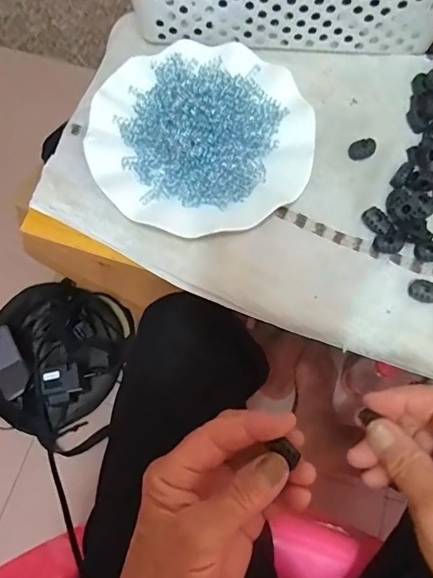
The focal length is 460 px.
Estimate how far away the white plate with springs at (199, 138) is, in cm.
37.2
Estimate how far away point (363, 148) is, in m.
0.382
